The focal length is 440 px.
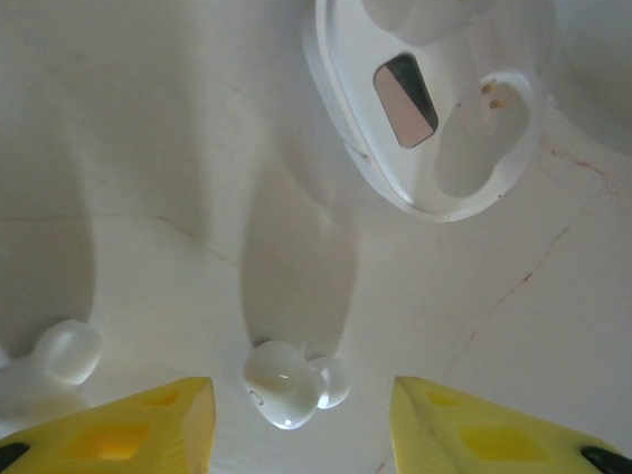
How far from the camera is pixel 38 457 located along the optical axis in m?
0.059

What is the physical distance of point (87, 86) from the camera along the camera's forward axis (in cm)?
7.4

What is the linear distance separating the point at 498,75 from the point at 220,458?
109mm

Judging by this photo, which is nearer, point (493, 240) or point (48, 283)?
point (48, 283)

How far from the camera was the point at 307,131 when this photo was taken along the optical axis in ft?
0.298

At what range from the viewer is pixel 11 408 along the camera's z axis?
76 mm

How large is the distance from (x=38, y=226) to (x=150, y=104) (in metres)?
0.031

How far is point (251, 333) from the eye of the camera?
103 mm

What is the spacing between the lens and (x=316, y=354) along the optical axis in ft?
0.365

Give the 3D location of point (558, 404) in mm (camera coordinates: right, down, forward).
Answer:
(86, 59, 158)

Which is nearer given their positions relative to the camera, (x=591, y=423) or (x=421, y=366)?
(x=421, y=366)

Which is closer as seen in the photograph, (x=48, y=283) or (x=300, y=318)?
(x=48, y=283)

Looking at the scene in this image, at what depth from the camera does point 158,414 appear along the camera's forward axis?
0.237 ft

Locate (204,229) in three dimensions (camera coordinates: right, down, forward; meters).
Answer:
(-0.023, -0.001, 0.090)

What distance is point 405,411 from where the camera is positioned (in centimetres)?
8.3

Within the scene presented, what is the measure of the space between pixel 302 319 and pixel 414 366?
0.132ft

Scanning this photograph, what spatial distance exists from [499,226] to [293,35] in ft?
0.239
